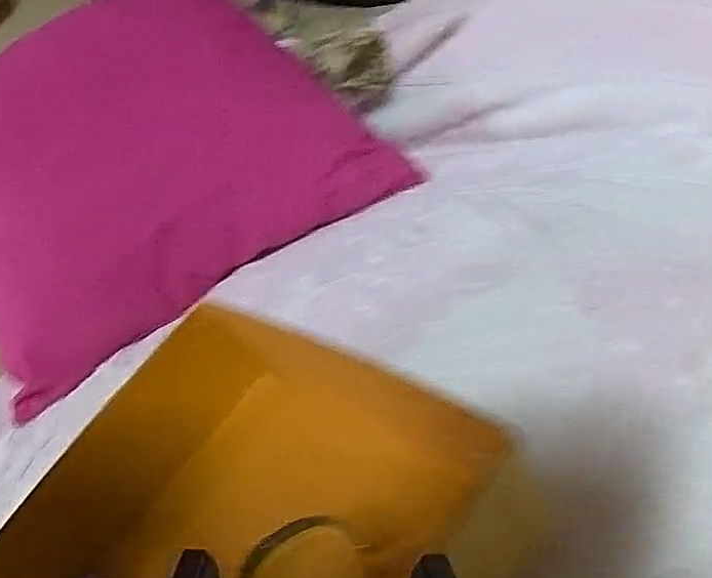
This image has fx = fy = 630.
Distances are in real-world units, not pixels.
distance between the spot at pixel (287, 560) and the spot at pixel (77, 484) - 123 mm
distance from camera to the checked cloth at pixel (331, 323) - not in frame
